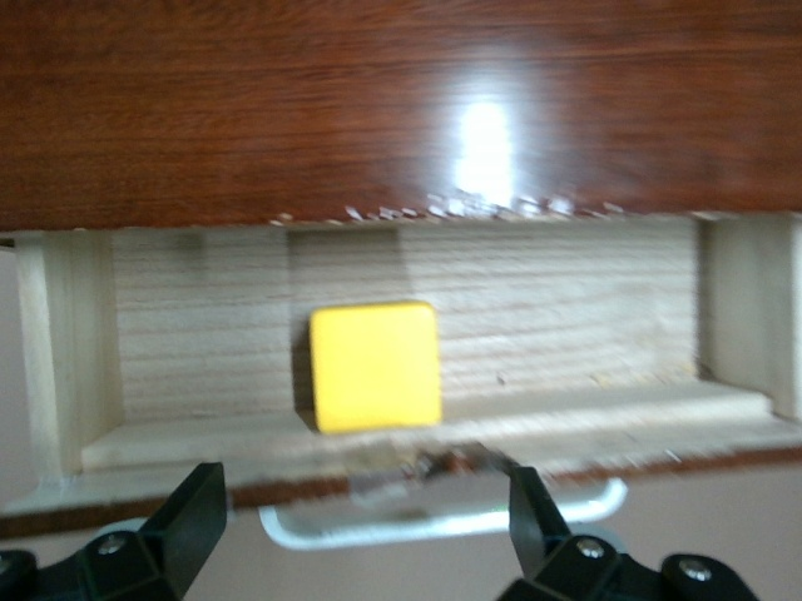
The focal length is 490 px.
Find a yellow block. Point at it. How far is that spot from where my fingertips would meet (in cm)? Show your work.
Where the fingertips would meet: at (372, 478), depth ≈ 16.4 cm
Yellow block: at (374, 351), depth ≈ 20.0 cm
Ahead = object depth - fingertip depth = 20.0 - 16.4 = 3.6 cm
Right of the fingertips ≈ -0.2 cm
Down from the fingertips ≈ -4.0 cm
Straight-line distance = sqrt(ahead^2 + right^2 + down^2) = sqrt(3.6^2 + (-0.2)^2 + (-4.0)^2) = 5.4 cm
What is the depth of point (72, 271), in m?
0.190
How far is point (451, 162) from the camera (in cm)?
15.6
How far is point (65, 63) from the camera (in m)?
0.145
